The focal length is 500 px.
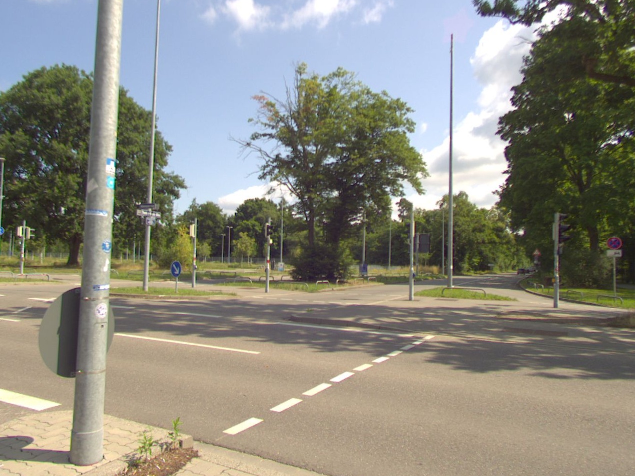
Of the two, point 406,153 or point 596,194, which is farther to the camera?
point 596,194

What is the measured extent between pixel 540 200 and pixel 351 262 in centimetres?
1997

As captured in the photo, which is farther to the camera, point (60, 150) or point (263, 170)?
point (60, 150)

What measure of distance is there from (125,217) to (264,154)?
2025 cm

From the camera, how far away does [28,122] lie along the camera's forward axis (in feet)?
143

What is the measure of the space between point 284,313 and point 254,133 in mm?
23515

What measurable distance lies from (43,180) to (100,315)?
35.4 metres

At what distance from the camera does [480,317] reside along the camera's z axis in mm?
13897

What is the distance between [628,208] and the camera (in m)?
36.9

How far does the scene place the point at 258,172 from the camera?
3215 centimetres

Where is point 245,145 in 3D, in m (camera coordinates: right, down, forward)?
(-5.28, -6.57, 36.15)

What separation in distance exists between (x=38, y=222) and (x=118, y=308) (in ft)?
111

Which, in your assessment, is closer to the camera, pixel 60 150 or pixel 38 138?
pixel 60 150

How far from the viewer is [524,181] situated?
1664 inches

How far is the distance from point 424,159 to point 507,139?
54.3ft

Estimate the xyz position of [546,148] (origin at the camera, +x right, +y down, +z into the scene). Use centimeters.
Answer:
(2105, -804, 4813)

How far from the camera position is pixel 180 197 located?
54982 mm

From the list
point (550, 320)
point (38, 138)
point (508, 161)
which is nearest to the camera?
point (550, 320)

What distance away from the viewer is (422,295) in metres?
23.4

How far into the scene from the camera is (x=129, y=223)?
1903 inches

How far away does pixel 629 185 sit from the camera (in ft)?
130

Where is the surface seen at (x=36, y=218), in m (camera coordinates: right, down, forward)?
(-24.42, -1.64, 41.32)

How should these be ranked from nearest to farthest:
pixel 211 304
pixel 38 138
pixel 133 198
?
pixel 211 304, pixel 38 138, pixel 133 198
